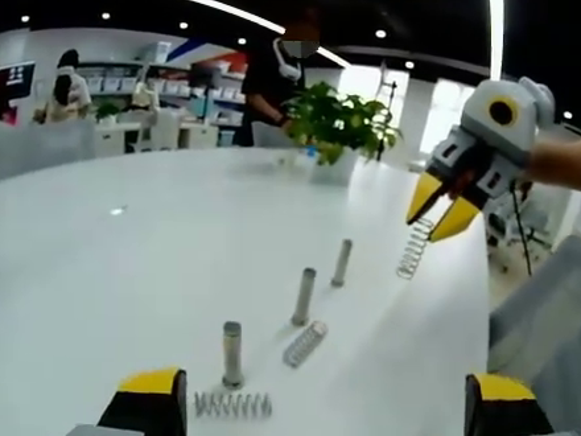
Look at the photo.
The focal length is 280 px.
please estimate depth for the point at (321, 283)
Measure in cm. I'd say 33.2 centimetres.
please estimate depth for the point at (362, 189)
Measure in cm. I'd say 91.1 centimetres.
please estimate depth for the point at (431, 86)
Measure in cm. I'd say 433.2 centimetres.
